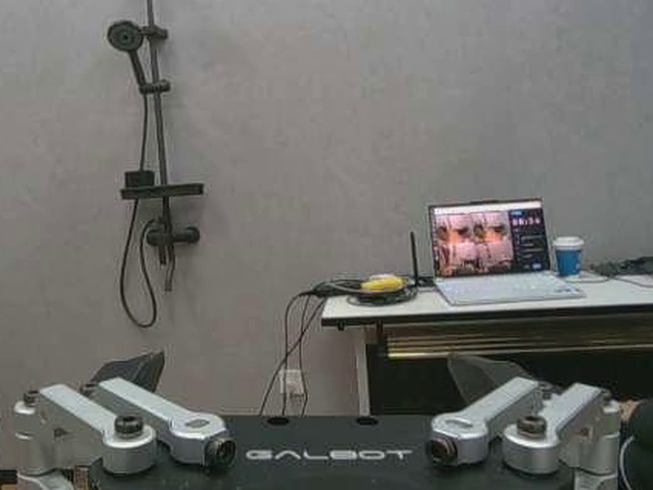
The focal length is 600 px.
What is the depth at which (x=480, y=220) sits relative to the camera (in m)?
1.856

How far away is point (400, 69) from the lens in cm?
199.3

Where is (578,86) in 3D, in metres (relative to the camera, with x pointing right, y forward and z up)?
(0.800, 1.956, 0.507)

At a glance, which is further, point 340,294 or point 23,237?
point 23,237

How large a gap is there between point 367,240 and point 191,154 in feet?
2.250

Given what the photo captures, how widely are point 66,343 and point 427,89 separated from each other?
158.9cm

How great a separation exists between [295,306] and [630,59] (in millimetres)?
1342

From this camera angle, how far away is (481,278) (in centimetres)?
182.4

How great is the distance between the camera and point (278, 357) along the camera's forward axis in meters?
2.135

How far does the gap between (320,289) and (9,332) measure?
4.121 ft

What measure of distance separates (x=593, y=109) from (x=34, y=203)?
1960mm

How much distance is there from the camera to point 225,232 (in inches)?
82.66

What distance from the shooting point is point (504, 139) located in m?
1.993

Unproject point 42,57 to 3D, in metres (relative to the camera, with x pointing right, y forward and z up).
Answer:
(-1.033, 2.079, 0.683)

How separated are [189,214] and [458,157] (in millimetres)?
941

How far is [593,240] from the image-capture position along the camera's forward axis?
2008 mm

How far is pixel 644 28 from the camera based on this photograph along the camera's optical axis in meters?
1.920

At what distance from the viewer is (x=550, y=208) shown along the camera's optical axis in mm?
2006

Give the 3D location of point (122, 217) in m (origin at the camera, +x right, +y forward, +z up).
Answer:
(-0.739, 2.120, 0.101)
